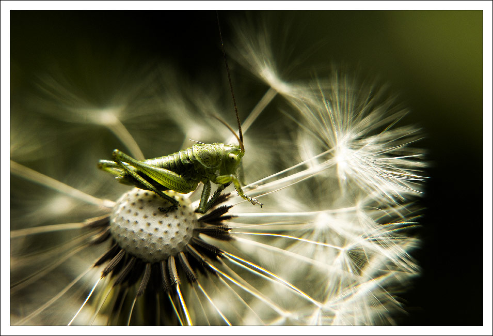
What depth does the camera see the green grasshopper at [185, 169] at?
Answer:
The green grasshopper at [185, 169] is at a depth of 3 cm.
